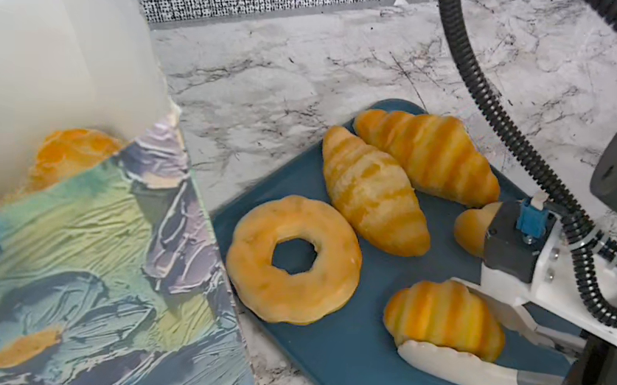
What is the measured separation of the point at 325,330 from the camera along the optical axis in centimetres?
38.5

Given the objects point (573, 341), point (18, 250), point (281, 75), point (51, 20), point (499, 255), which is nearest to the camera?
point (18, 250)

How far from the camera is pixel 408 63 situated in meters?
0.581

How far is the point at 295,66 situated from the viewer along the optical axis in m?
0.566

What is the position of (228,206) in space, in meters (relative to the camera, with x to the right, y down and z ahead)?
(-0.061, 0.014, 0.441)

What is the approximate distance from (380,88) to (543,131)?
7.46 inches

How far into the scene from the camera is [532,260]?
0.235m

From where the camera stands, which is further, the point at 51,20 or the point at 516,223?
the point at 51,20

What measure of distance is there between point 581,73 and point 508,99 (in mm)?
124

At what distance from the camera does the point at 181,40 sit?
22.74 inches

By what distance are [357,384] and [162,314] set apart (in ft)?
0.680

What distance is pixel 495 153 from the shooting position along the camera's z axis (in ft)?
1.673

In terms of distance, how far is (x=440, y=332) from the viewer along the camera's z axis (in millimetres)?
339

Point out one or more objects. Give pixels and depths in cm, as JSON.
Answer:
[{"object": "paper bag", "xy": [30, 311], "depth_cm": 15.4}]

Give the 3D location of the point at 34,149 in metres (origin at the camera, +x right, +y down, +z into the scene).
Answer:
(-0.174, -0.023, 0.379)

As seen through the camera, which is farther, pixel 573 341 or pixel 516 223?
pixel 573 341

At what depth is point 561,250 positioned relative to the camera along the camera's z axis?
23.5 centimetres

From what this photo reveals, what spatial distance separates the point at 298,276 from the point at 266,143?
15.9cm
